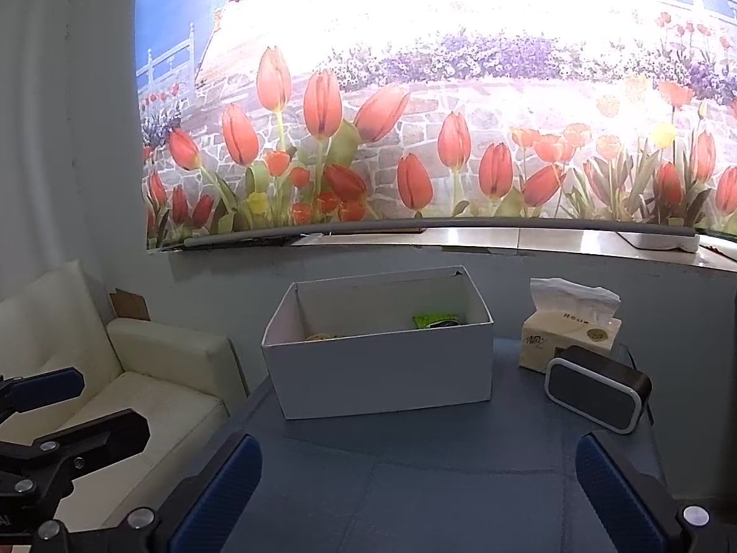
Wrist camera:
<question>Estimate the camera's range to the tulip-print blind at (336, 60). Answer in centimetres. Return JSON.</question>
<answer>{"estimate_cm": 55.0}</answer>
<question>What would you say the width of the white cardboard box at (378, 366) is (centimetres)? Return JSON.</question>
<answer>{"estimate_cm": 28.2}</answer>
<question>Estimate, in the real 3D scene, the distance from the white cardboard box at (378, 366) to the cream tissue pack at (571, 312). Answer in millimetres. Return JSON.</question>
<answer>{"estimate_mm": 282}</answer>
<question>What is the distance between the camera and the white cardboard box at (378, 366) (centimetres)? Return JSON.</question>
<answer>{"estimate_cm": 46.8}</answer>
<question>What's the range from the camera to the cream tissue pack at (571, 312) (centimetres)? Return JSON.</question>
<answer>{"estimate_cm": 51.7}</answer>
